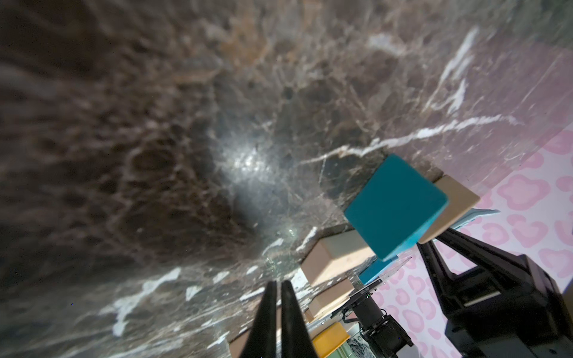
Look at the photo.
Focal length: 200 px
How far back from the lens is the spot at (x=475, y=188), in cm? Approx. 34.4 cm
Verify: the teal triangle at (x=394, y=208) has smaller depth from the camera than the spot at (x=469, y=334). Yes
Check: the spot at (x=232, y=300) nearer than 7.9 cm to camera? No
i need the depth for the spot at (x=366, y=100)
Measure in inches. Approx. 2.5 in
